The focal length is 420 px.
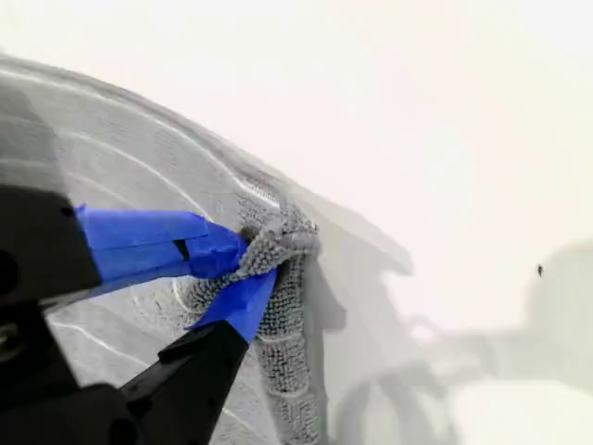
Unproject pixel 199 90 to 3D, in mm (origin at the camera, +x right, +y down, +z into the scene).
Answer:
(-49, -64, 205)

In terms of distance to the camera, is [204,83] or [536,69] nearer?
[536,69]

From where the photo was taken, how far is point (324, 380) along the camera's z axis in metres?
0.196

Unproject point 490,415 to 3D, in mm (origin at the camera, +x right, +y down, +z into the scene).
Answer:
(74, 75, 162)

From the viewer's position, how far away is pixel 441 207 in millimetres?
158

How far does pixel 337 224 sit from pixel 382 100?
0.175 feet

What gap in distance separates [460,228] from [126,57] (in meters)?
0.191

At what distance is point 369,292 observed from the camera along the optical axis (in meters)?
0.178

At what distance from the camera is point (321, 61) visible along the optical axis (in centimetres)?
17.0

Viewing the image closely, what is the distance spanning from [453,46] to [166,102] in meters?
0.141

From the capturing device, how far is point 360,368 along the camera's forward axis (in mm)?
186

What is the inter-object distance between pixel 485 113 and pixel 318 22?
0.074m

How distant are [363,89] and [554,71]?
64mm

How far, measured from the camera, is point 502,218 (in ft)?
0.486

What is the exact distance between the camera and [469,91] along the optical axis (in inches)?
5.71

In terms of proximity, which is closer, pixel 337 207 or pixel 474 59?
pixel 474 59

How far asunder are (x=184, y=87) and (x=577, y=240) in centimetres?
18.0

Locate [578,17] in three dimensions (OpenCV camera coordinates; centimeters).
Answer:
(8.4, -6.2, 12.6)

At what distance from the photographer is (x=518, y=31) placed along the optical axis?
13.4 cm

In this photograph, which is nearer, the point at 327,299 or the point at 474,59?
the point at 474,59

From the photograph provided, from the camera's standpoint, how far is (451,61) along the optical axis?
0.146 meters
